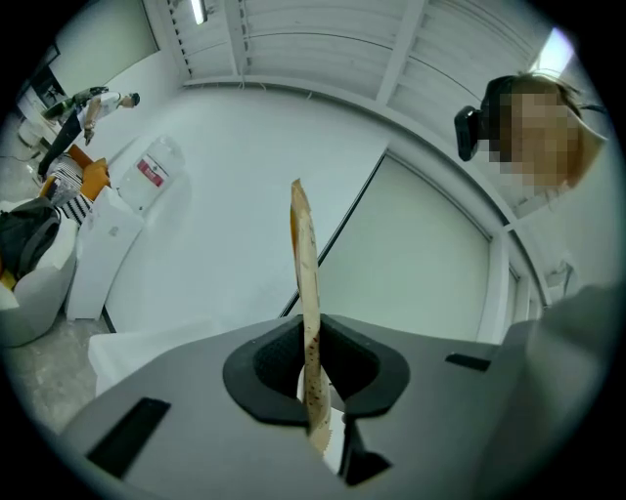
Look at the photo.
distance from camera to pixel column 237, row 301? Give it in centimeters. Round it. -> ~58 cm
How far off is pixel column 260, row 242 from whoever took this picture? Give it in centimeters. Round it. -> ~67 cm
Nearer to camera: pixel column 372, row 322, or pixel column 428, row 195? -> pixel column 372, row 322
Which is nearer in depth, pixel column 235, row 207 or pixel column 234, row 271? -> pixel column 234, row 271
